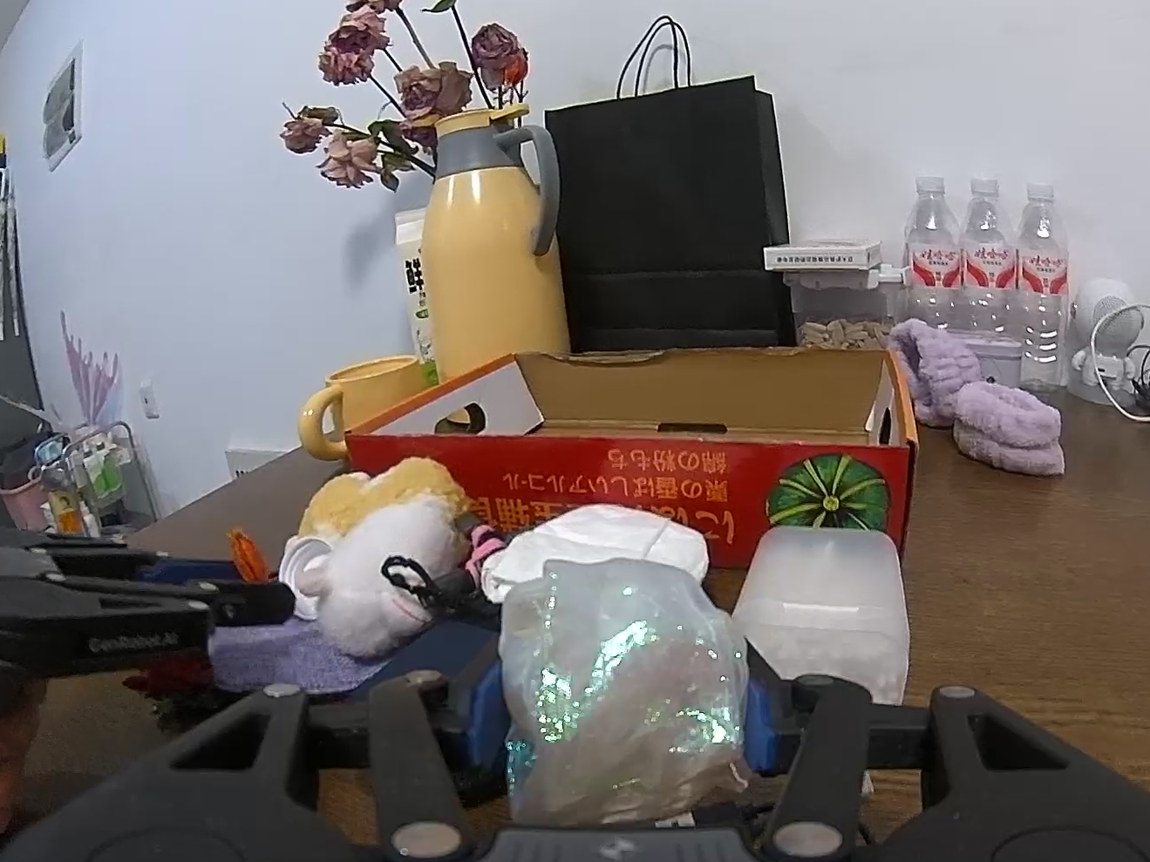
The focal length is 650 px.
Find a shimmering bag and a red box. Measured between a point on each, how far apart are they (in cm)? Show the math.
Shimmering bag: pixel (620, 696), depth ≈ 10.8 cm
Red box: pixel (629, 470), depth ≈ 32.0 cm
Difference across the image ≈ 4.8 cm
Depth difference = 32.0 − 10.8 = 21.2 cm
Straight-line distance = √(difference across the image² + depth difference²) = √(4.8² + 21.2²) = 21.7 cm
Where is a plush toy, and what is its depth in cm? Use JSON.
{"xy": [378, 550], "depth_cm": 27.1}
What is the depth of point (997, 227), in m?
0.56
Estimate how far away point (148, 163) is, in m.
1.07
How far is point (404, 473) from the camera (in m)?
0.32
